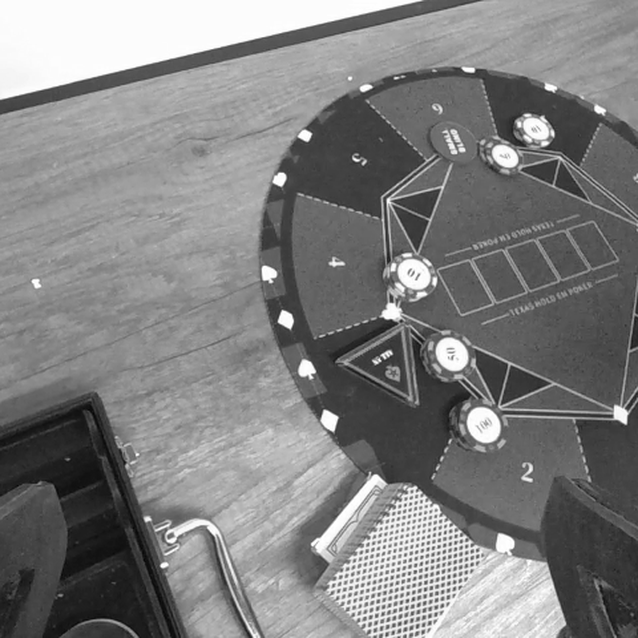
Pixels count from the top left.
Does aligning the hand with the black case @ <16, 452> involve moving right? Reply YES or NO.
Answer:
NO
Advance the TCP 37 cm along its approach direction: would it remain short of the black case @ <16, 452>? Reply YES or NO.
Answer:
NO
